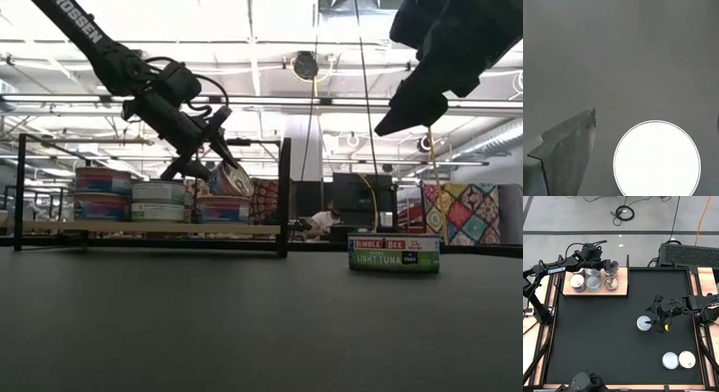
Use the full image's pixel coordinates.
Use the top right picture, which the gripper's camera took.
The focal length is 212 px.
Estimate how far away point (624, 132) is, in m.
0.256
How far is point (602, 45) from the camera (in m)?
0.323
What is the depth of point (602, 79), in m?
0.294
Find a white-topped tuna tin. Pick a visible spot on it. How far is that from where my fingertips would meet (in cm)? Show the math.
Where the fingertips would meet: pixel (659, 117), depth ≈ 10.9 cm
White-topped tuna tin: pixel (656, 158), depth ≈ 20.8 cm
Forward = object depth − fingertip depth = 20.8 − 10.9 = 9.9 cm
Right of the fingertips ≈ 0.7 cm
Down from the fingertips ≈ 5.7 cm
Straight-line distance = √(forward² + right² + down²) = √(9.9² + 0.7² + 5.7²) = 11.4 cm
